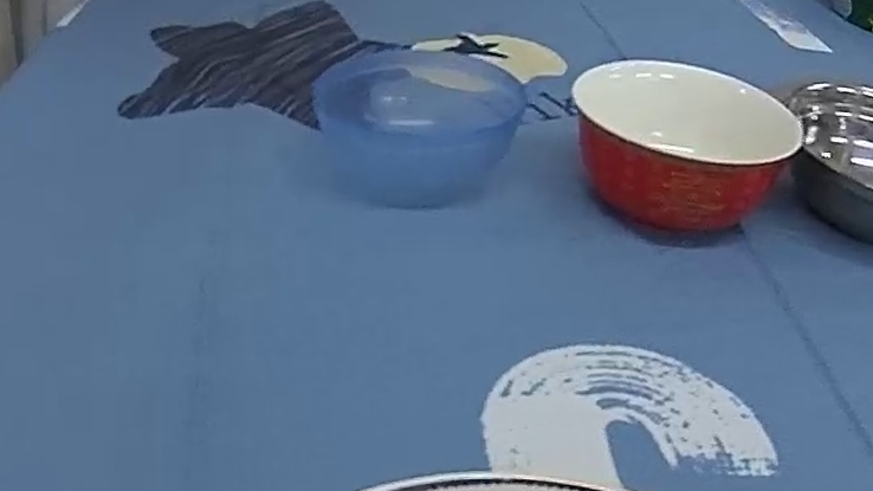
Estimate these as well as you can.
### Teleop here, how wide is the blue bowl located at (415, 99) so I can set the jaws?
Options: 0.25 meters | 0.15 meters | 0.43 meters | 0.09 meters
0.09 meters

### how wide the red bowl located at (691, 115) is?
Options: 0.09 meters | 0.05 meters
0.09 meters

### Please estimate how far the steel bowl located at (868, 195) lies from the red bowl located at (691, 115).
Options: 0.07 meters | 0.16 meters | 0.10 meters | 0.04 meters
0.10 meters

